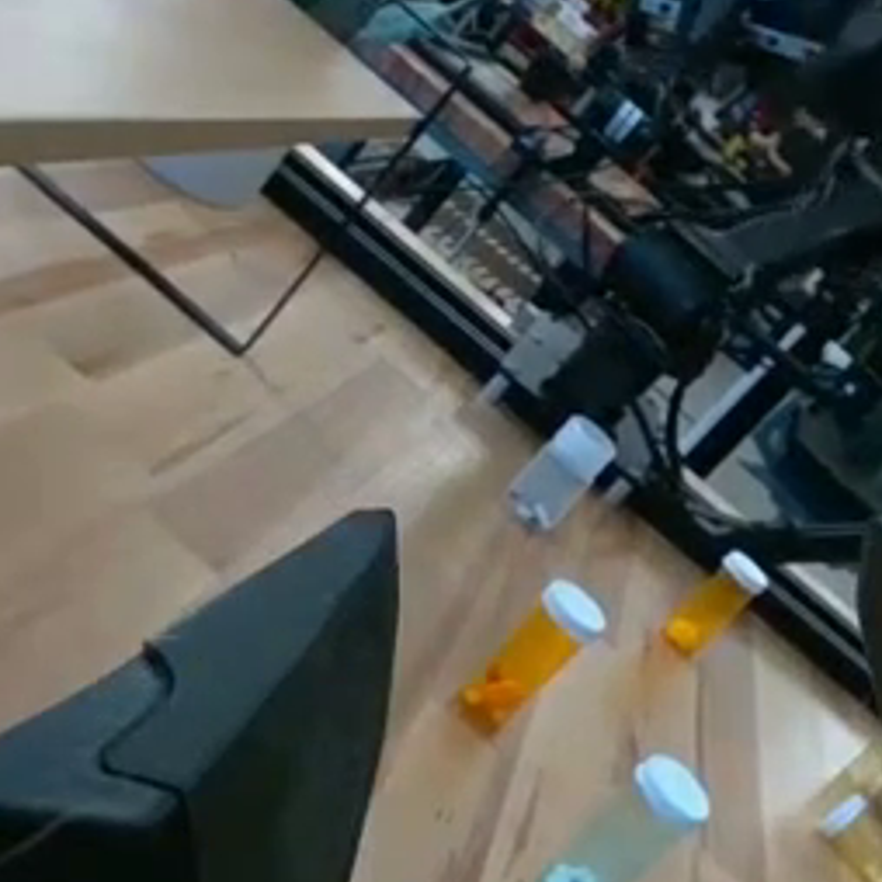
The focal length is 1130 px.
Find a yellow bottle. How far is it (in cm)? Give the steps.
Position in the image: (730, 588)
Opposite edges: (674, 645), (755, 564)
Size in the image = sqrt((755 - 674)^2 + (645 - 564)^2) = 115 px
Actual size ≈ 6.7 cm
Distance from the camera = focal length * actual size / size in the image = 1130 * 6.7 / 115 = 65.8 cm
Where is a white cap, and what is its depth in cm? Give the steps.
Position in the image: (668, 786)
Opposite edges: (642, 763), (703, 825)
Size in the image = sqrt((703 - 642)^2 + (825 - 763)^2) = 87 px
Actual size ≈ 2.8 cm
Distance from the camera = focal length * actual size / size in the image = 1130 * 2.8 / 87 = 36.4 cm
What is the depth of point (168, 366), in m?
0.494
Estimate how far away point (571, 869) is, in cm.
39.2
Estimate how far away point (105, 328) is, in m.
0.483
